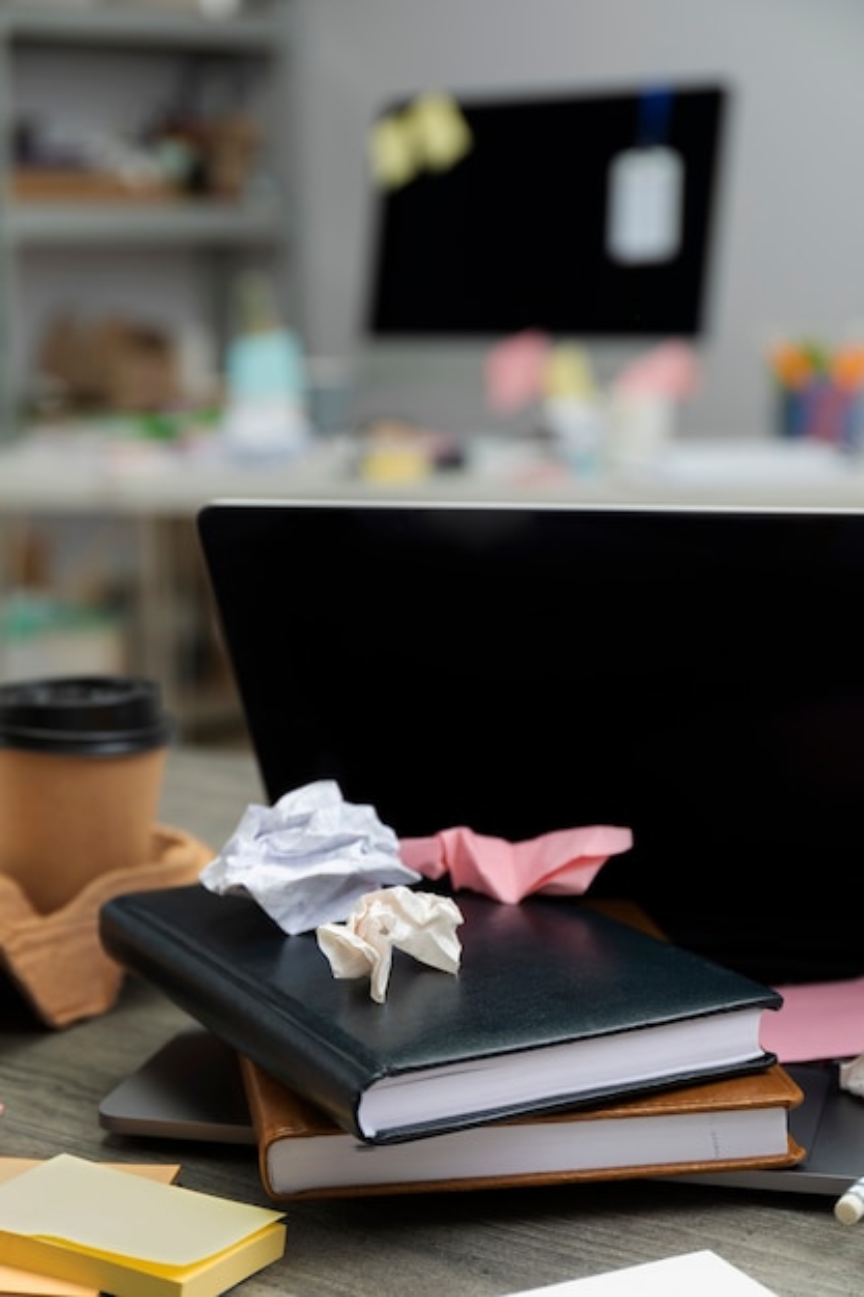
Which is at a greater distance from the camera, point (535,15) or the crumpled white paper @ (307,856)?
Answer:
Point (535,15)
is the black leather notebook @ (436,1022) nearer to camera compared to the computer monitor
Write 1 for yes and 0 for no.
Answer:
1
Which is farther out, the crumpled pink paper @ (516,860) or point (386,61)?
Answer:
Point (386,61)
